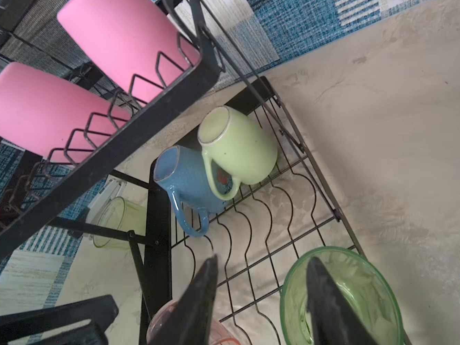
would the pale-green mug at (234, 141) be more than 2.2 inches across
Return a boolean.
Answer:
True
Estimate how far from the lens the pale-green mug at (234, 141) is. Round it.
Answer:
Approximately 12 inches
Calculate the distance from the dish rack at (282, 217) to the blue mug at (179, 171). Round it.
Answer:
Approximately 6 inches
Along the viewing direction, how far away is the blue mug at (179, 171)? Round it.
Answer:
Approximately 12 inches
